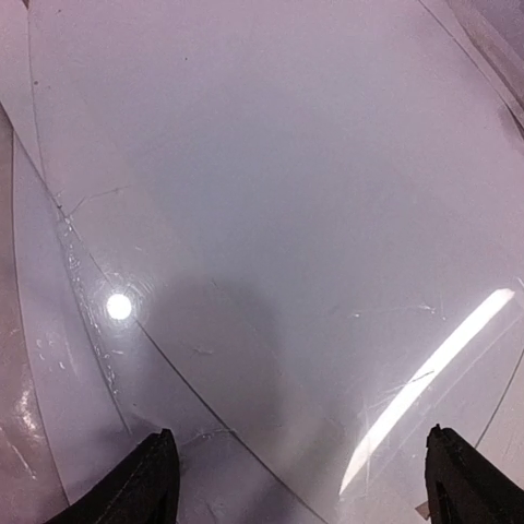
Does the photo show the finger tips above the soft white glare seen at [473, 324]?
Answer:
No
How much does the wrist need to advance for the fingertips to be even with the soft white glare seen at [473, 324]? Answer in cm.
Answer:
6.7 centimeters
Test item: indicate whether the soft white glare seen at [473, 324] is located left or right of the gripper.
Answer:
Right
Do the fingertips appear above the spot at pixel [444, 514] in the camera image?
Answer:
Yes
